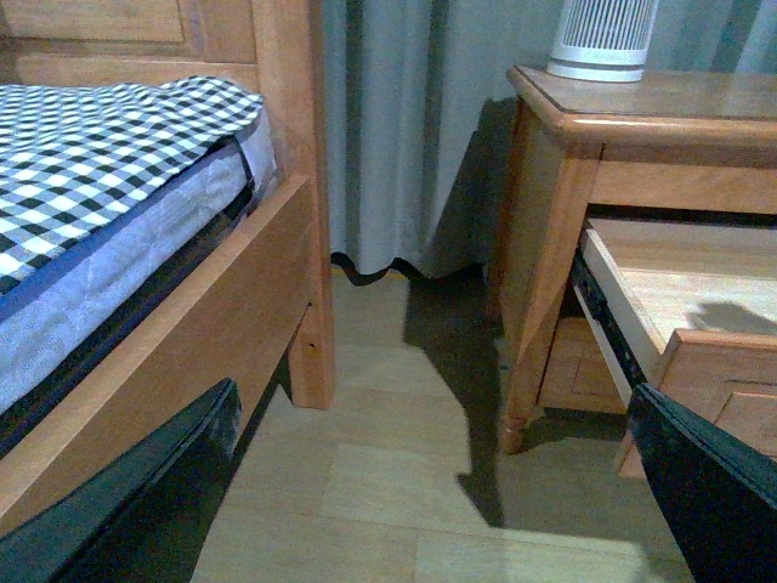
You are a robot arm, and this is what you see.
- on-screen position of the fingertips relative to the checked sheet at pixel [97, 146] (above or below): below
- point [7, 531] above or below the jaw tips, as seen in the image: below
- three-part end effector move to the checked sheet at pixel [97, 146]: 19.3 cm to the left; 0.0 cm up; 23.6 cm forward
